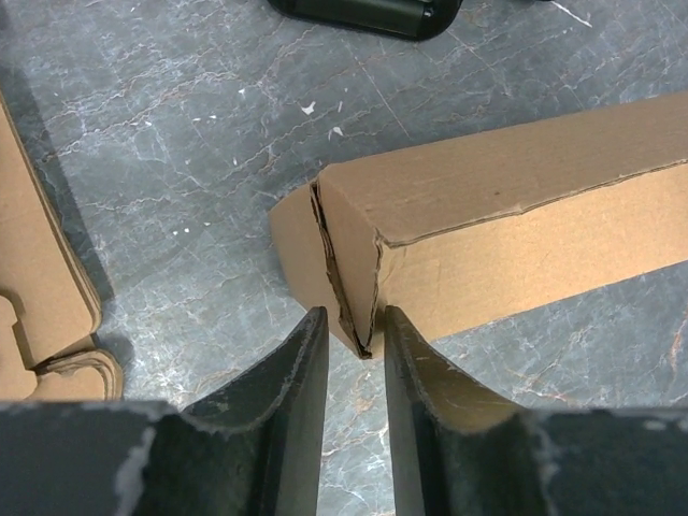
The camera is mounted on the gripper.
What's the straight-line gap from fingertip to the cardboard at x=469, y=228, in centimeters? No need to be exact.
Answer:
5 centimeters.
